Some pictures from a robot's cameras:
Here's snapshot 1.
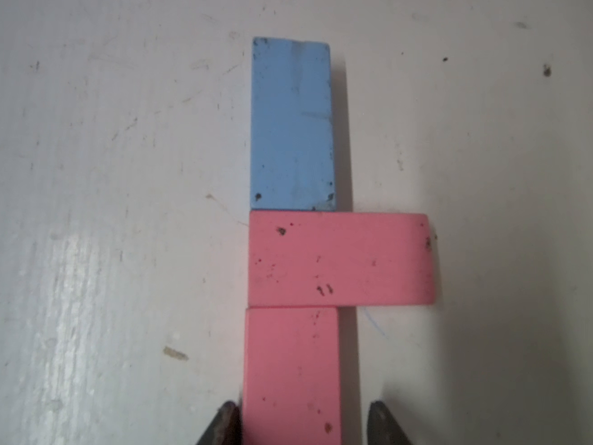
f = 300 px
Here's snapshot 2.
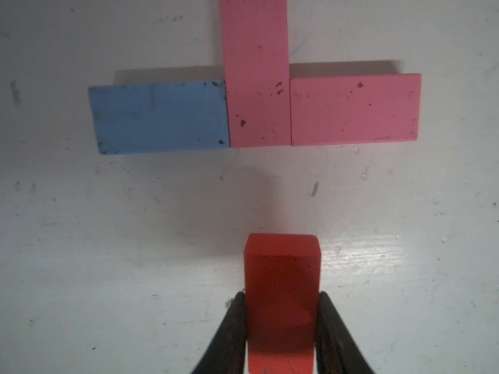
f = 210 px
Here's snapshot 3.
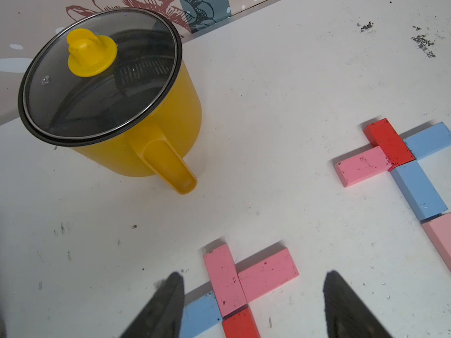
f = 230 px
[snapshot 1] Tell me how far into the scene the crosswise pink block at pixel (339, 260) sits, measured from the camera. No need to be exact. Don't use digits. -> nine centimetres
